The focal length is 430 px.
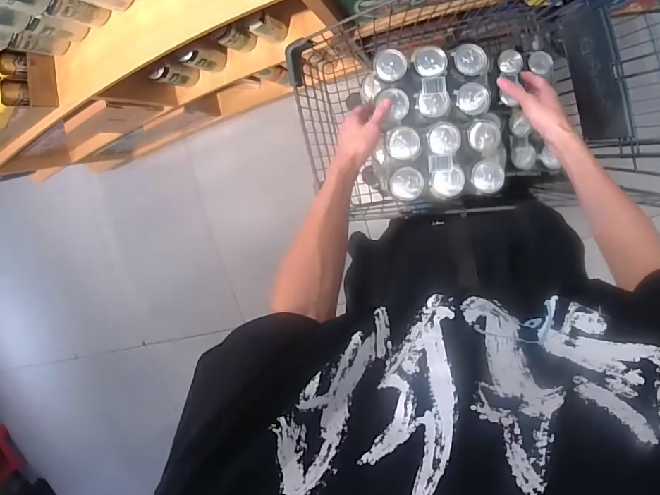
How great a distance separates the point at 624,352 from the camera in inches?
10.54

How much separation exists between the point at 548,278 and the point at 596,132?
437 millimetres

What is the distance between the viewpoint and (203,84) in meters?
1.037

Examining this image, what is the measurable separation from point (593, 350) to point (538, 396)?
0.243ft

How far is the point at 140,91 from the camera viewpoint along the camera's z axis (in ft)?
3.084

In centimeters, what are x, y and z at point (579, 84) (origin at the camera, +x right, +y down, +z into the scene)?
(48.1, -32.5, 70.6)

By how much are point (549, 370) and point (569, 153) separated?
30.7 cm

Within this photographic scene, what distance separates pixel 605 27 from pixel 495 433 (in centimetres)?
72.4

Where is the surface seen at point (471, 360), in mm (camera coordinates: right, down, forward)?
(104, 87, 309)

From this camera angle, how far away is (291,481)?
0.818 feet

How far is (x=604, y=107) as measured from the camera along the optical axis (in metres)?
0.652

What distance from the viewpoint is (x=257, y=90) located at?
4.351 ft

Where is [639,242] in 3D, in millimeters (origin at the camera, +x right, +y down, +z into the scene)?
(325, -1, 375)

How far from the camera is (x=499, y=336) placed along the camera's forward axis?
0.341 m

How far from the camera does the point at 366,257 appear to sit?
61.6 cm

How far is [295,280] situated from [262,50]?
2.438ft

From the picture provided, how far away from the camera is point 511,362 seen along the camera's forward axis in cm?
31.3

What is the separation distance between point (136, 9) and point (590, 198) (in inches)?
32.89
